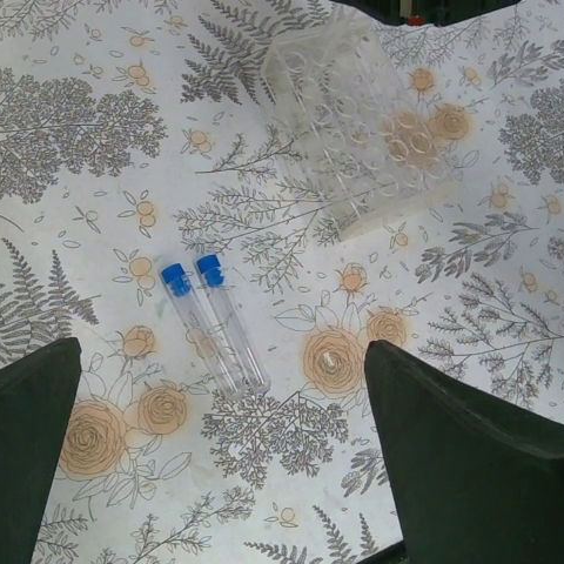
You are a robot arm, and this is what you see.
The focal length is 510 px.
### Where in the image do you see the floral-print table cover, and how far from the camera (in centimetres)?
column 25, row 118, 30.4cm

